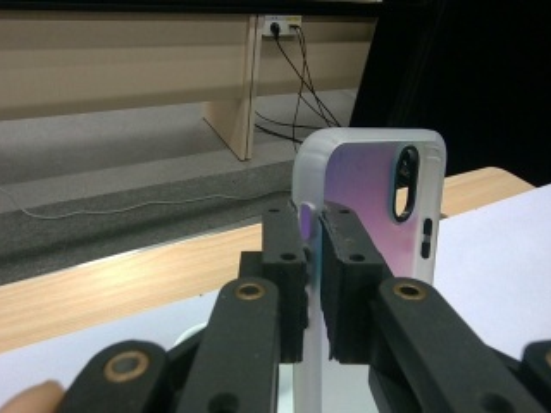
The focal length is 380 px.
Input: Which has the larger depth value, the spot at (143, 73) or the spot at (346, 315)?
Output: The spot at (143, 73).
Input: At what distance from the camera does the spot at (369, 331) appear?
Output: ~0.08 metres.
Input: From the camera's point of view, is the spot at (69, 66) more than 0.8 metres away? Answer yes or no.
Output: Yes.
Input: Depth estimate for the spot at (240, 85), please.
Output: ~1.60 metres.
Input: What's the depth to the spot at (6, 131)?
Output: ~1.83 metres.
